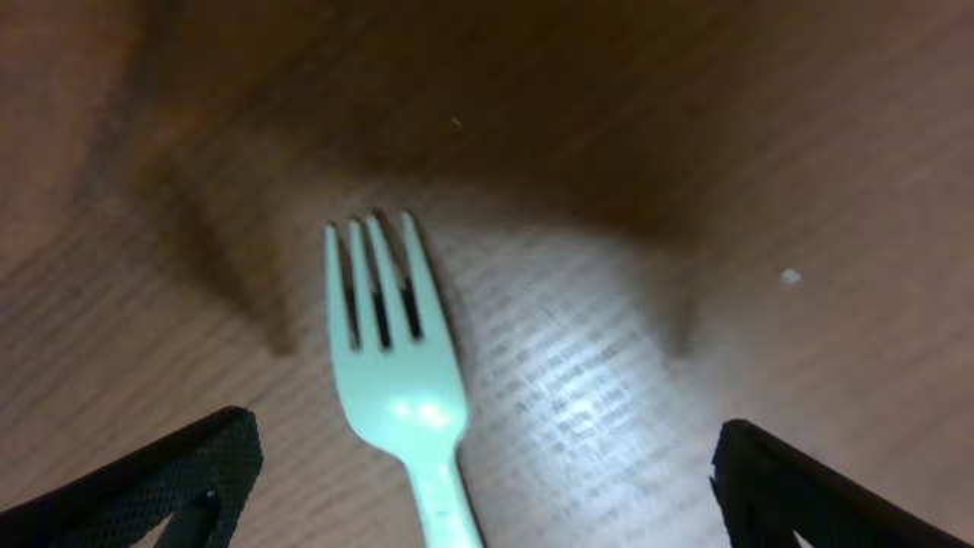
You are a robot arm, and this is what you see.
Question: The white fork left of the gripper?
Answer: yes

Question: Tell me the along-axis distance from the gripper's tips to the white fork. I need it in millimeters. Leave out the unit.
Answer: 10

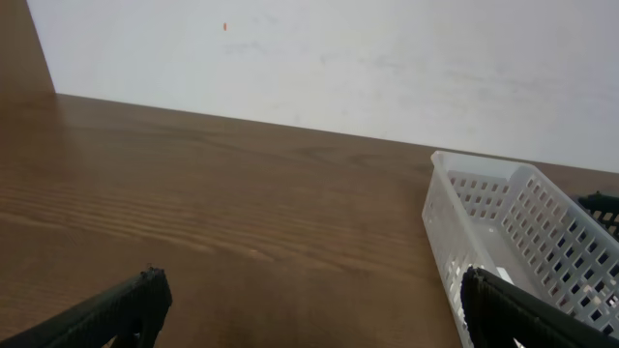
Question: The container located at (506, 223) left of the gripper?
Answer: no

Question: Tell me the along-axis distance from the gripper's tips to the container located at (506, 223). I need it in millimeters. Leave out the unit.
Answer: 268

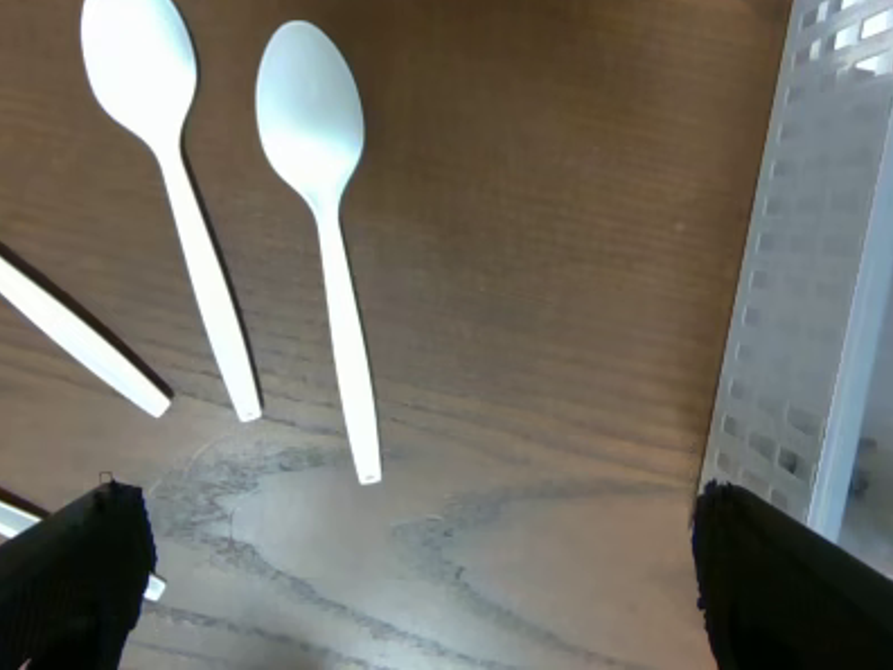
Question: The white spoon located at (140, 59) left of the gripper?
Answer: yes

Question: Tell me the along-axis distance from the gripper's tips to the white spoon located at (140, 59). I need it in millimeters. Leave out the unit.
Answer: 194

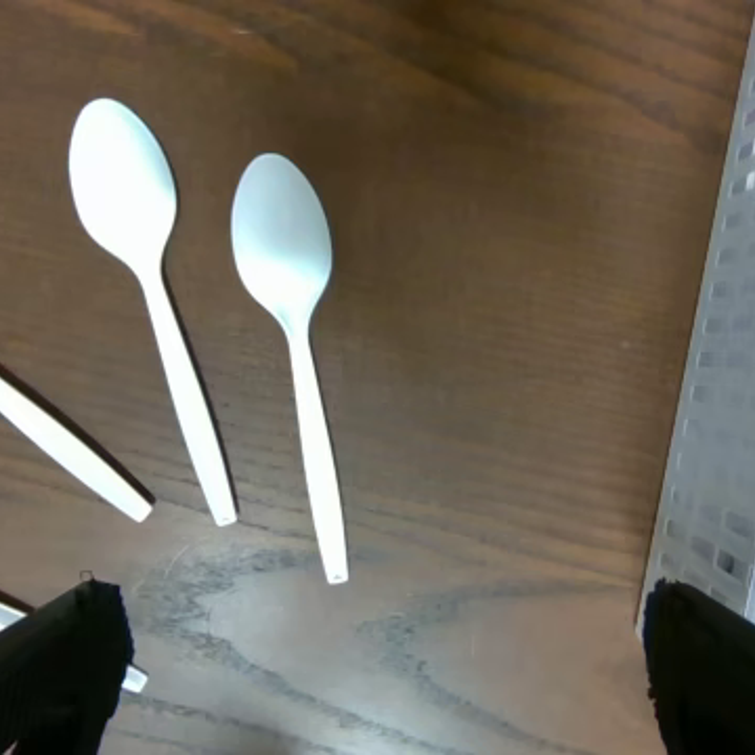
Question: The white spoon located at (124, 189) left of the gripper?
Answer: yes

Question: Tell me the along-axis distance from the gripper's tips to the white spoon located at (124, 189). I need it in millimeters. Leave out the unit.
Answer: 194

